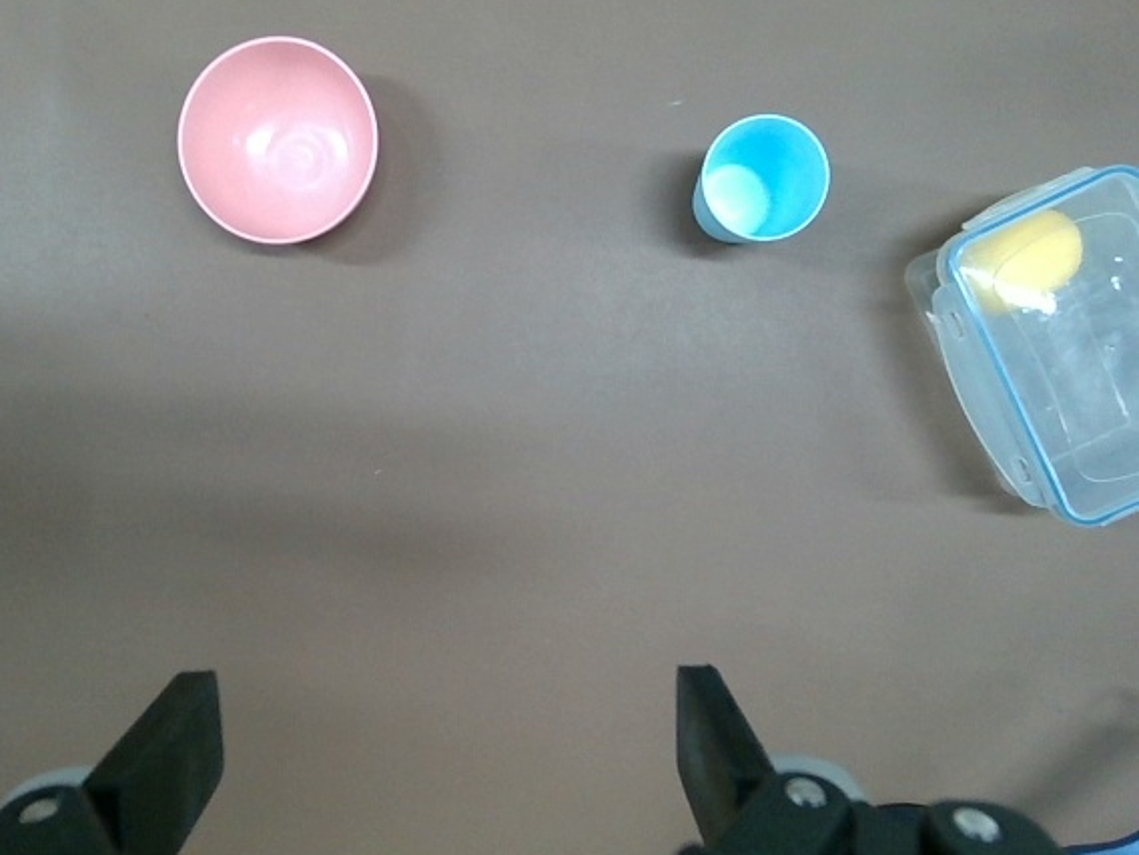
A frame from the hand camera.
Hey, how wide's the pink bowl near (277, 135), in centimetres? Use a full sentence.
The width across the pink bowl near (277, 135) works out to 13.3 cm.
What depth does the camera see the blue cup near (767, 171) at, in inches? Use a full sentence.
The z-distance from the camera to the blue cup near (767, 171) is 20.9 in.
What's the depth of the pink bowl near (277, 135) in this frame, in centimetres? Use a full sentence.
The pink bowl near (277, 135) is at a depth of 54.8 cm.
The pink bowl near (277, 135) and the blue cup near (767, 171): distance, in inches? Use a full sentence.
The Euclidean distance from the pink bowl near (277, 135) to the blue cup near (767, 171) measures 13.5 in.
